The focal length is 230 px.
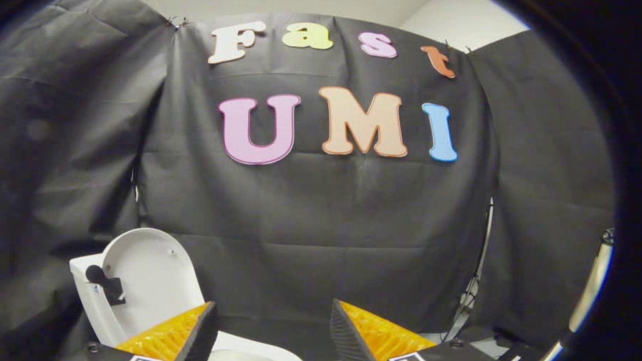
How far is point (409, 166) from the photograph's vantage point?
2.746 ft

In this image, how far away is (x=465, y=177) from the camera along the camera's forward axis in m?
0.868

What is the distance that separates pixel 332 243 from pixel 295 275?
0.601 feet

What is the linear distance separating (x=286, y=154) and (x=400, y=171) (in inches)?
16.22

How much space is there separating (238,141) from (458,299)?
123.5 cm

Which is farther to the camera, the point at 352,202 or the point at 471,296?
the point at 471,296

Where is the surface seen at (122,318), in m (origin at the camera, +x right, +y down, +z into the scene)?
(-0.458, 0.358, 0.304)

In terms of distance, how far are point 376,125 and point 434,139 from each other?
0.261 m

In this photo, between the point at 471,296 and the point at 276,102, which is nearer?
the point at 276,102

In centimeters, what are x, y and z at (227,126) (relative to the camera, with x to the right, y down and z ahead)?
(-32.7, -23.6, 78.8)

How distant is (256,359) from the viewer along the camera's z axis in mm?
423

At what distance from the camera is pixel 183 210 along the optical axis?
0.743 m

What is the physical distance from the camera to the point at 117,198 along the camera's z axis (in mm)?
592

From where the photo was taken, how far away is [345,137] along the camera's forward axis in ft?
2.650

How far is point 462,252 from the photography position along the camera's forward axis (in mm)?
840

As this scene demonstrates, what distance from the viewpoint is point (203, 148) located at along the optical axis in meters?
0.776

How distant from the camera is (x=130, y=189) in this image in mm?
668

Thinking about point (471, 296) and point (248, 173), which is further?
point (471, 296)

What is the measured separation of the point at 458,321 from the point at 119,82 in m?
2.056

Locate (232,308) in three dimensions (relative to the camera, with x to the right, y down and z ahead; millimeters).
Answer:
(-321, 550, 714)

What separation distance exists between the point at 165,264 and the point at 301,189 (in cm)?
51.3
